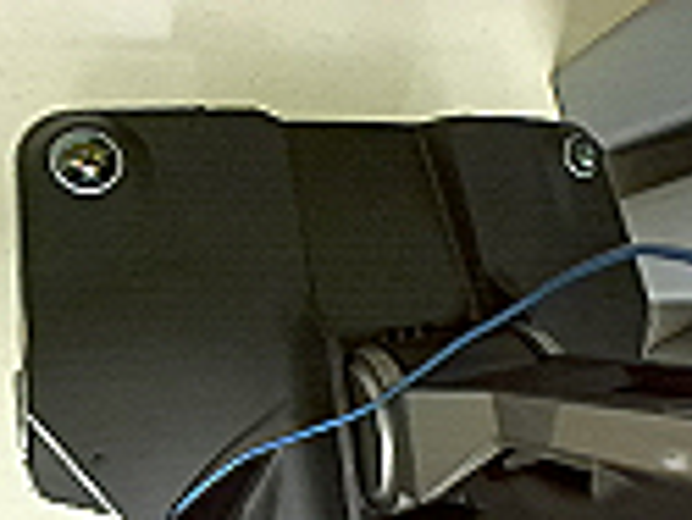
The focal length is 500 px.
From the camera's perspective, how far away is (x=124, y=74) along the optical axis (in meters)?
0.717

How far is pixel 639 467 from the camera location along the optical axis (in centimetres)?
19.9

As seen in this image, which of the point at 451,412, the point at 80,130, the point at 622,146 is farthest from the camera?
the point at 622,146

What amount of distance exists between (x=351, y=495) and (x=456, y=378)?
4.91 inches

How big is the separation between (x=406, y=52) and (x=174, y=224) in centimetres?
63.4

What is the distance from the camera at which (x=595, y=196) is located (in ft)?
2.004

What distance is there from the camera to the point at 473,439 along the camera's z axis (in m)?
0.314

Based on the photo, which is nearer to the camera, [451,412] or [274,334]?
[451,412]

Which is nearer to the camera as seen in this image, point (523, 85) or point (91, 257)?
point (91, 257)

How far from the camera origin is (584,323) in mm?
557

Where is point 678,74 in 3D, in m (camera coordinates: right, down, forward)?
(0.531, -0.297, 0.794)

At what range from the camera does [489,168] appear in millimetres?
561

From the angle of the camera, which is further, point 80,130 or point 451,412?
point 80,130

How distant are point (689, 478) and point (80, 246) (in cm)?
41.4

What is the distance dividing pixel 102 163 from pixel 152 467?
243 mm

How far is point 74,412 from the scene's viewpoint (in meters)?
0.379

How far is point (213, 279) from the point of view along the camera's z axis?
1.406ft

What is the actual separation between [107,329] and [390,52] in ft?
2.292

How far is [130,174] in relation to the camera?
1.401 feet

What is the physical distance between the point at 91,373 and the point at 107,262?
8.7 centimetres

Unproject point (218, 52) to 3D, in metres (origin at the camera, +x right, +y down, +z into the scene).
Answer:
(-0.195, -0.319, 0.774)

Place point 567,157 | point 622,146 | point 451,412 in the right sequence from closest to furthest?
point 451,412 < point 567,157 < point 622,146

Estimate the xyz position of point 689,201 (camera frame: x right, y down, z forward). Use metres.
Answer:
(0.547, -0.093, 0.791)
